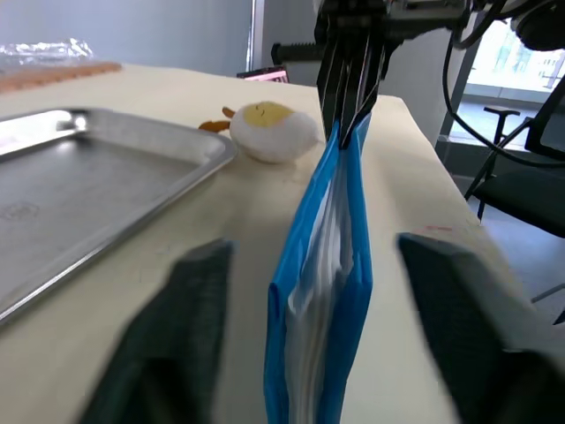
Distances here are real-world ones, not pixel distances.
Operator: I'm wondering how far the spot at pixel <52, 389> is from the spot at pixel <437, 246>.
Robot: 14.7 cm
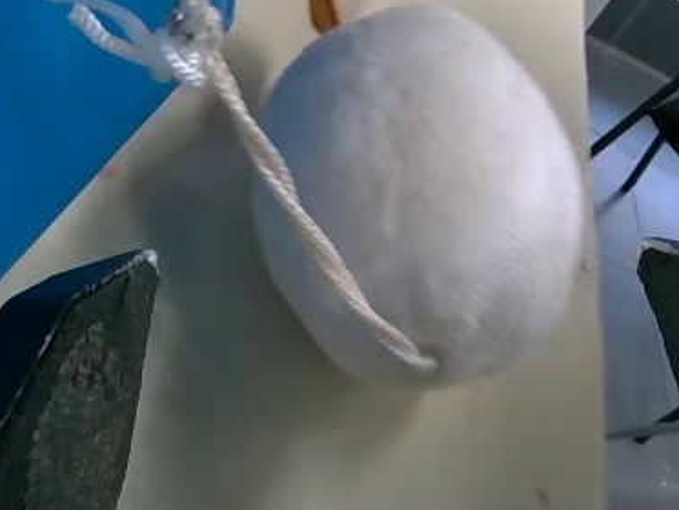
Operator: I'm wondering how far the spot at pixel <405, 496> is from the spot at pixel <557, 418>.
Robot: 4.5 cm
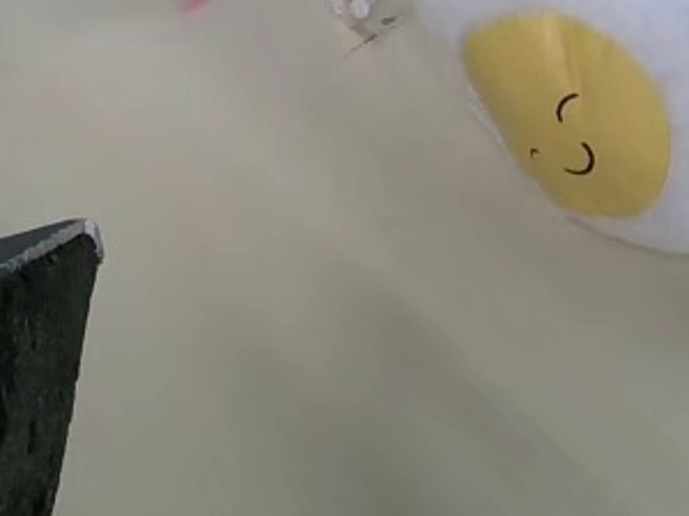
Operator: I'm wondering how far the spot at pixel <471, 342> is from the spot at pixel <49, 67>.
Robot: 12.1 cm
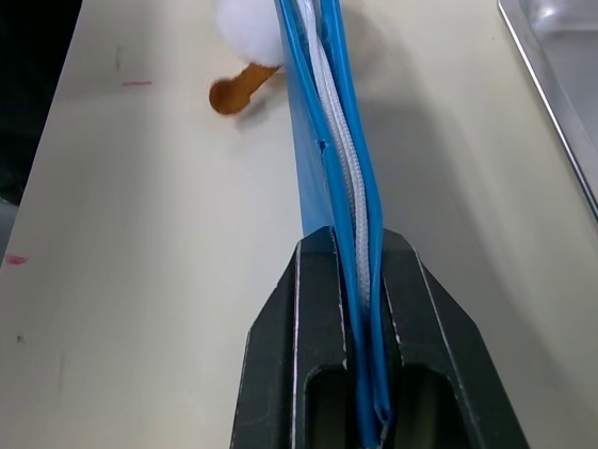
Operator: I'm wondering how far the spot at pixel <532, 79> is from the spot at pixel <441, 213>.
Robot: 9.3 cm
